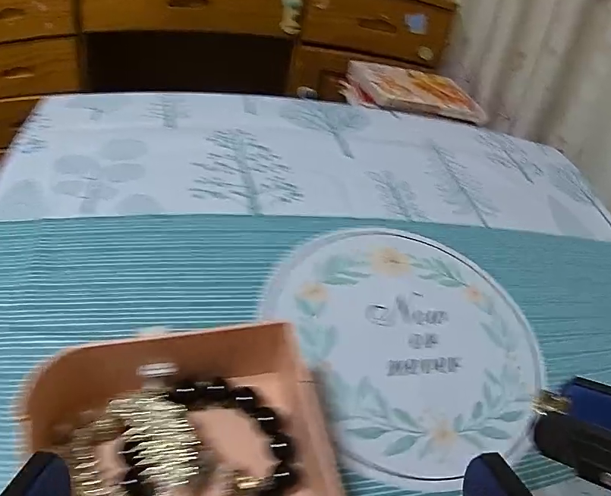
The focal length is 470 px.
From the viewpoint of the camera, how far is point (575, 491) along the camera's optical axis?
23.1cm

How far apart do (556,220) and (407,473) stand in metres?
0.35

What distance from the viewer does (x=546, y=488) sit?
230 millimetres

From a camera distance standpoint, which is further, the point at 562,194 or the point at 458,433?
the point at 562,194

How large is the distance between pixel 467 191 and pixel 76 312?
0.36 metres

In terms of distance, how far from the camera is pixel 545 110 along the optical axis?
2.518ft

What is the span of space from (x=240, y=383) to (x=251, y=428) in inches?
1.01

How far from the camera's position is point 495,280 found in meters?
0.36

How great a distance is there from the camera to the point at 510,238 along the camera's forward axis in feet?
1.32

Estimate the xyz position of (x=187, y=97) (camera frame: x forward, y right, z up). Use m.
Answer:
(0.478, -0.123, 0.167)

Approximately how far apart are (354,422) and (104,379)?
13.5 centimetres

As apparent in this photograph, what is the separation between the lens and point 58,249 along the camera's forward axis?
0.29m

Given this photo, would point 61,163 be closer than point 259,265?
No

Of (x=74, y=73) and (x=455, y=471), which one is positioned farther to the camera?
(x=74, y=73)

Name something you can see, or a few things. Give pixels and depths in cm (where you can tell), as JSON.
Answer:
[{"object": "wooden desk", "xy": [187, 8], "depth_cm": 91.0}, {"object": "copper-pink tray", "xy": [241, 353], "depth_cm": 22.9}, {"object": "gold ornament", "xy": [547, 403], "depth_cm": 16.3}, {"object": "white cloth", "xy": [264, 152], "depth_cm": 41.9}, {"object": "book", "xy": [416, 86], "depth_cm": 89.0}, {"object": "black bead bracelet", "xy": [222, 462]}]

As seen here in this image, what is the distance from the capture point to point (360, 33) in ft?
3.26

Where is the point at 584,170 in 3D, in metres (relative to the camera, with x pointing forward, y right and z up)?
(0.657, 0.454, 0.143)

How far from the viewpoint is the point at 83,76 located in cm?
98.2
